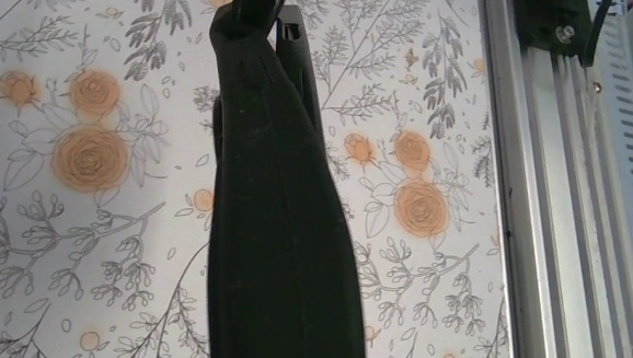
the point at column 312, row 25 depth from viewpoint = 33 centimeters.
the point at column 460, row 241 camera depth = 32 centimeters.
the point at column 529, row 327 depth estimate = 31 centimeters.
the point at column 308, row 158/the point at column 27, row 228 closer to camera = The point at column 308, row 158.
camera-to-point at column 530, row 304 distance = 32 centimeters.
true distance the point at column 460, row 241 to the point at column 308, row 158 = 27 centimeters.
